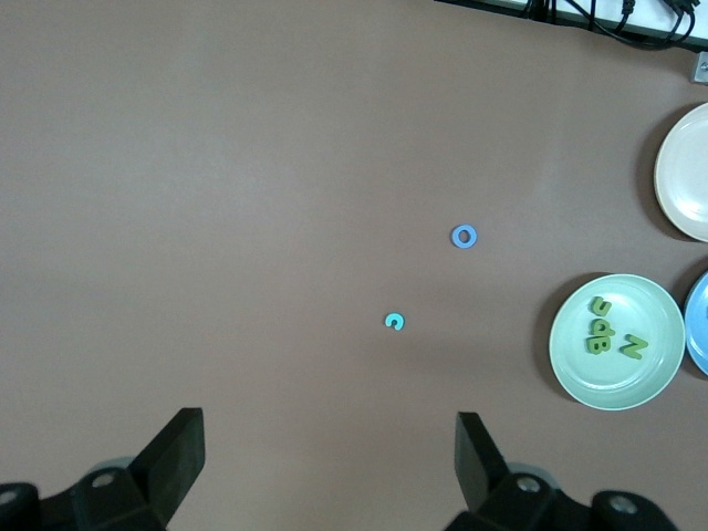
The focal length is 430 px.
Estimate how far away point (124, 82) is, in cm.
57.1
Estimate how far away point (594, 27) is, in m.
0.588
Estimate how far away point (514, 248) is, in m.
0.610
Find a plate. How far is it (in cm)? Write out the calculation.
Pixel: (617, 332)
Edges: (617, 274), (617, 409)
Apparent size = 409 − 274 = 135 px
Actual size ≈ 19.6 cm
Depth = focal length × actual size / apparent size = 430 × 19.6 / 135 = 62.4 cm
